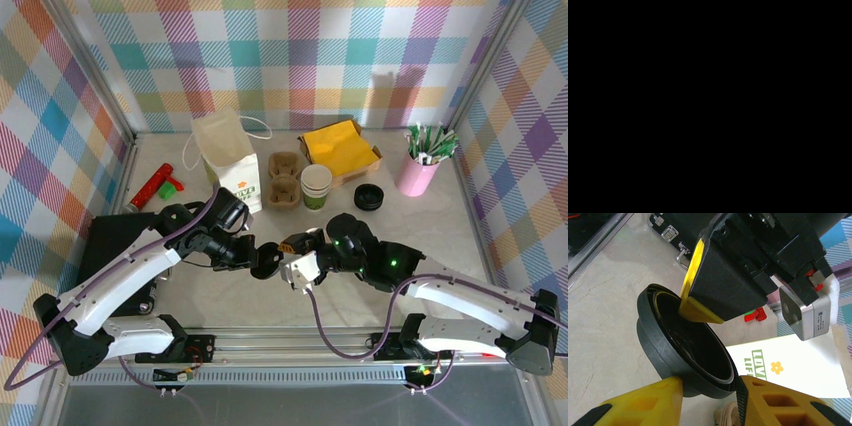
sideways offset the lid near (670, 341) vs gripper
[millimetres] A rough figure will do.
For the lid near (670, 341): 20 mm to the left.
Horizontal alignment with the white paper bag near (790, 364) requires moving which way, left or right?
For the white paper bag near (790, 364), it's right.
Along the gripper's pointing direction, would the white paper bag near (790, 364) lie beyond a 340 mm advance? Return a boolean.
False
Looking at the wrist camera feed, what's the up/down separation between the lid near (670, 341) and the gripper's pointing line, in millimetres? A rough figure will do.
Roughly 26 mm up.
